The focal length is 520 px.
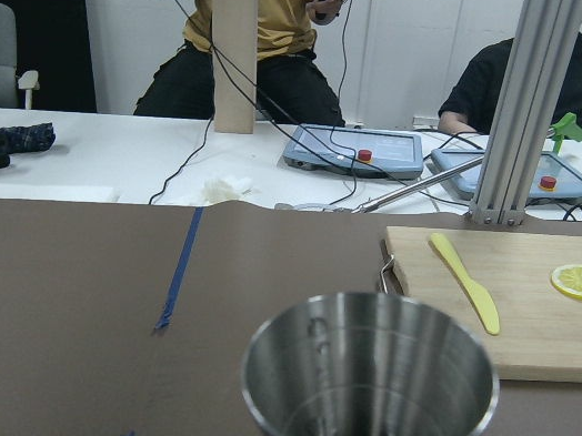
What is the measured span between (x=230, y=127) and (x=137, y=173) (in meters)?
0.308

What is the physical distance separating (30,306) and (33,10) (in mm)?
2062

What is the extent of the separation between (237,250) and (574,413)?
37.2 cm

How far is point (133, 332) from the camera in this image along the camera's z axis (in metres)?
0.471

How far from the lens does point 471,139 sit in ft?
4.252

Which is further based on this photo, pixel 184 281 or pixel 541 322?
pixel 184 281

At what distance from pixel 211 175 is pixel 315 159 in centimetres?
21.6

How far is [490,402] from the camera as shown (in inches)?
7.27

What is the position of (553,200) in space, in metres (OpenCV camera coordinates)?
(0.511, -0.035, 0.982)

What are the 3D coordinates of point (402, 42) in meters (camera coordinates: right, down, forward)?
(0.528, -0.829, 2.430)

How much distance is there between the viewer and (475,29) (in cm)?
241.2

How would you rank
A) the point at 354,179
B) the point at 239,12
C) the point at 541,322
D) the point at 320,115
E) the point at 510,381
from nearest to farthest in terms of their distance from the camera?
the point at 510,381, the point at 541,322, the point at 354,179, the point at 239,12, the point at 320,115

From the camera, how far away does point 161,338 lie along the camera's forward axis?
46.5cm

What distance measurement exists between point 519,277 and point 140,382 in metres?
0.393

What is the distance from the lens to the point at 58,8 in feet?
7.117

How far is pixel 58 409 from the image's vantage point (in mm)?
391

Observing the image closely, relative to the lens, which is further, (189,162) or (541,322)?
(189,162)

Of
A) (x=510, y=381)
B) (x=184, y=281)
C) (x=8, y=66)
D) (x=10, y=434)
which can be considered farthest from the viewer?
(x=8, y=66)

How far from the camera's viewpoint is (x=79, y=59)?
2266mm

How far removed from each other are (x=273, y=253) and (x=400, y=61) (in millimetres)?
2105

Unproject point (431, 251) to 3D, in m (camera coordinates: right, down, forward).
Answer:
(0.161, 0.038, 0.583)

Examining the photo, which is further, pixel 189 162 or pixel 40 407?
pixel 189 162

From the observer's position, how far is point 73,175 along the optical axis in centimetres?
100.2
